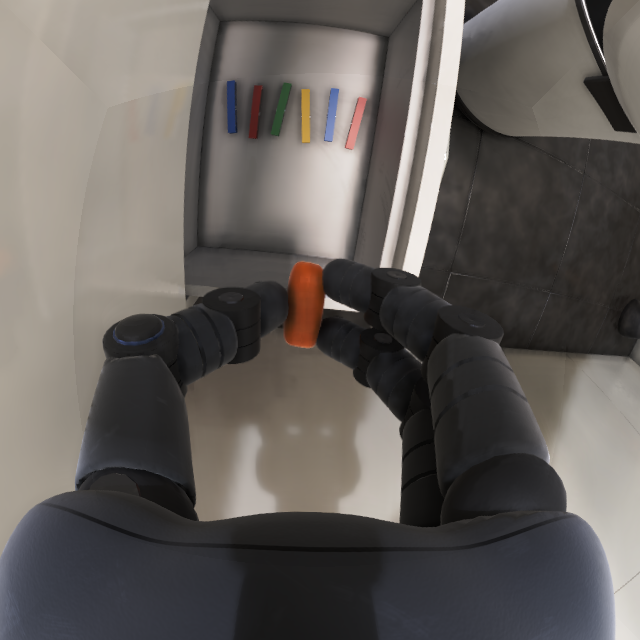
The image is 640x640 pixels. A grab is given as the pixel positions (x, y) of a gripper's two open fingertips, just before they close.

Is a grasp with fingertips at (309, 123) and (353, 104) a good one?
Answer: No

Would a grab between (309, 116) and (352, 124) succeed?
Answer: No

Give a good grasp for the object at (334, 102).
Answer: [[318, 113], [344, 116]]

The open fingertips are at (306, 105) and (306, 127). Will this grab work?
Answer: No

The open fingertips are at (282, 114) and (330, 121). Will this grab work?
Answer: No

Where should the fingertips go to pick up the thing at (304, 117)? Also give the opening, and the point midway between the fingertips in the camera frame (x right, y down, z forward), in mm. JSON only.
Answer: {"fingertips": [[293, 116], [319, 116]], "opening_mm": 34, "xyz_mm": [-17, -259, 341]}

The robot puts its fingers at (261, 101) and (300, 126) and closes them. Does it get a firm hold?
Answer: No

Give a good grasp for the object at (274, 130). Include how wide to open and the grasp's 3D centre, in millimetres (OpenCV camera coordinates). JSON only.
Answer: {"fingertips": [[269, 107], [294, 111]], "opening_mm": 33, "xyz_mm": [-49, -267, 335]}

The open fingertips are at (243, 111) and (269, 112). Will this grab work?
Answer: Yes

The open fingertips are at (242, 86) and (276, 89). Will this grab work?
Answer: Yes

